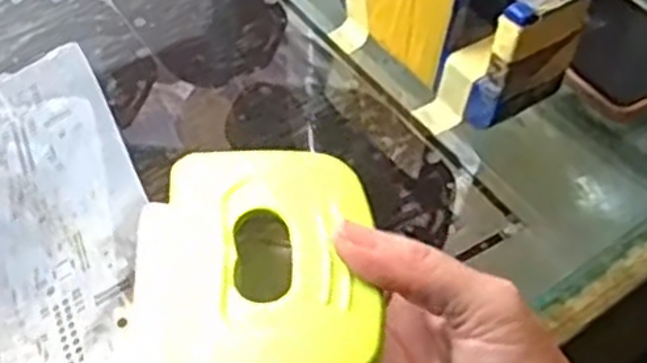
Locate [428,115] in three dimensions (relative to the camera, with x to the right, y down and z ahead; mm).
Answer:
(55, -35, 489)

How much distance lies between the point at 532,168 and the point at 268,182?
1.507 ft

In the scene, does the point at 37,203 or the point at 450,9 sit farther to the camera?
the point at 450,9

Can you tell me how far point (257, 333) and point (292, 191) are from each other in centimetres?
6.2

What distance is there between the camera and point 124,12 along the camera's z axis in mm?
532

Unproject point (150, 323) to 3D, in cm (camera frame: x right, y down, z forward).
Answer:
(-6.2, 5.1, 30.1)

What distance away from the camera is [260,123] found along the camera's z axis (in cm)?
47.6

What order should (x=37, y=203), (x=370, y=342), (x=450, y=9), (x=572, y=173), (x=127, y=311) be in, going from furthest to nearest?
(x=572, y=173) → (x=450, y=9) → (x=37, y=203) → (x=127, y=311) → (x=370, y=342)

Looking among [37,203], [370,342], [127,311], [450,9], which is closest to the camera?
[370,342]

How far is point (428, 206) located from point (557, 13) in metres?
0.108

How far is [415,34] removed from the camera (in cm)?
48.9

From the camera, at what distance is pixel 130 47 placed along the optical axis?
512 millimetres

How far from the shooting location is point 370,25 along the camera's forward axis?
1.711 feet

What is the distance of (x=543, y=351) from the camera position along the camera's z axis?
0.963ft

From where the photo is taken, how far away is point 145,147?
1.509 ft

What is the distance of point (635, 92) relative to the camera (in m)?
0.740

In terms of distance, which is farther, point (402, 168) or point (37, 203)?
point (402, 168)

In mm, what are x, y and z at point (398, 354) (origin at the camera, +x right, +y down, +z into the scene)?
(28, 68, 344)

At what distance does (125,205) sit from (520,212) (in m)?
0.202

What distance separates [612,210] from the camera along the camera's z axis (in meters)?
0.706

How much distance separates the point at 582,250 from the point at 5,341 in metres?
0.503

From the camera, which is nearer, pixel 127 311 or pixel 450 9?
pixel 127 311

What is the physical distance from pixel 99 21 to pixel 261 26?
0.331 ft
